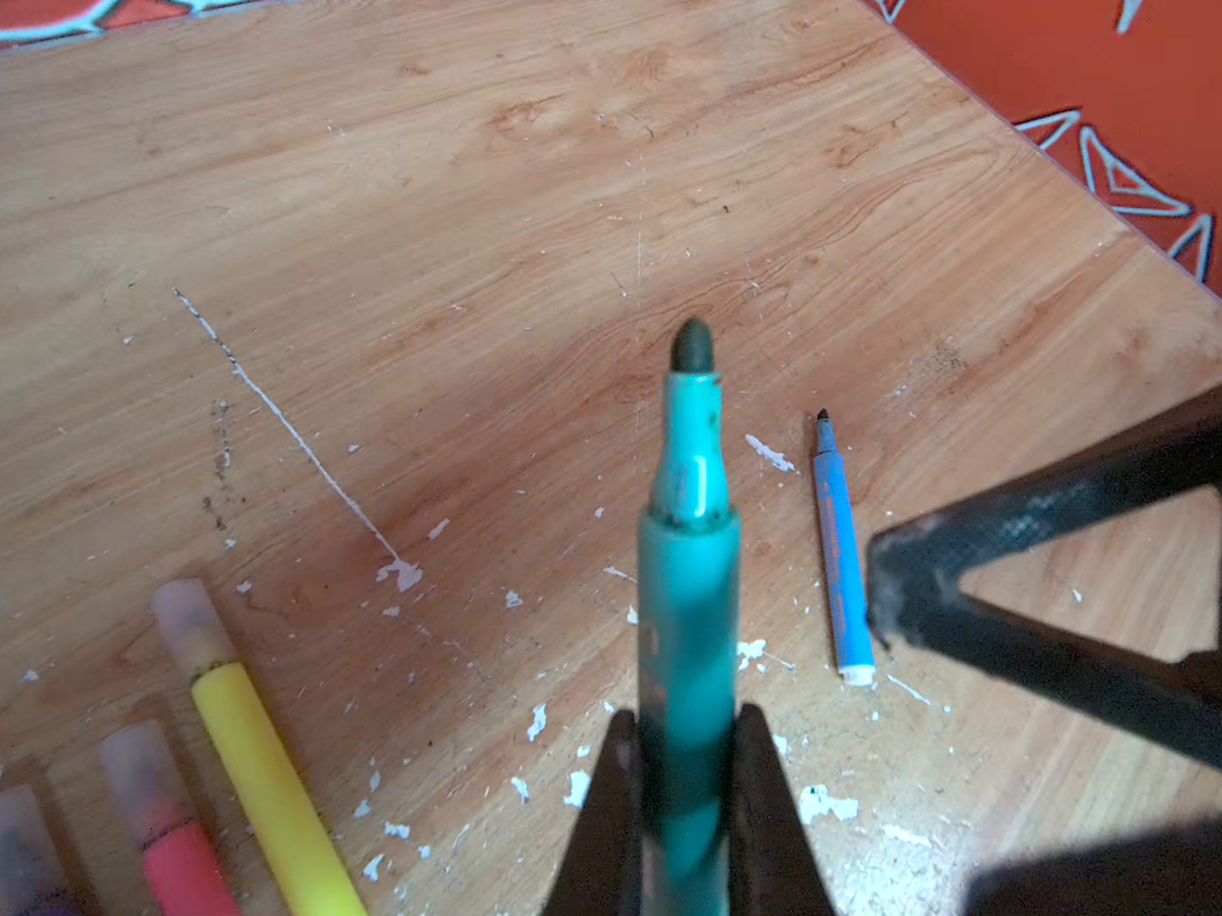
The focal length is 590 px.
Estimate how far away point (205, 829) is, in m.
0.193
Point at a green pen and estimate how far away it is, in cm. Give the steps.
Position in the image: (688, 523)
Endpoints: (638, 633), (735, 633)
Size in the image = 735 − 638 = 97 px
Real size ≈ 1.4 cm
Distance = focal length × real size / size in the image = 590 × 1.4 / 97 = 8.5 cm
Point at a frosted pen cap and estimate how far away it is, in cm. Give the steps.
Position in the image: (197, 640)
Endpoints: (170, 583), (210, 669)
Size in the image = √((210 − 170)² + (669 − 583)²) = 95 px
Real size ≈ 3.4 cm
Distance = focal length × real size / size in the image = 590 × 3.4 / 95 = 21.1 cm
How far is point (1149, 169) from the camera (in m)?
0.505
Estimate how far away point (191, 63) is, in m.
0.346
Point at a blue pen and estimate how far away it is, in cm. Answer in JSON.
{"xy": [846, 582], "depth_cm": 26.3}
